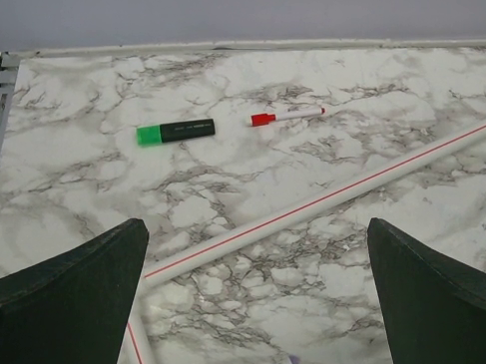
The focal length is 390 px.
At what distance from the camera does the green marker at pixel column 175, row 132 appear? I need it in centimeters. -> 53.9 centimeters
Where along the depth axis is the red-striped pipe at pixel column 370, row 182, counting from the camera? I need it in centimeters. -> 51.1 centimeters
How far does the red pen at pixel column 286, row 117 lie from the point of view of this shot? I need it in centimeters. -> 55.0 centimeters
how far is it point column 334, row 136 to the green marker at pixel column 175, row 132
I need it in centimeters. -> 22.0 centimeters
Could you estimate how far point column 40, row 60 is from the camera? I need it in centimeters. -> 60.8 centimeters
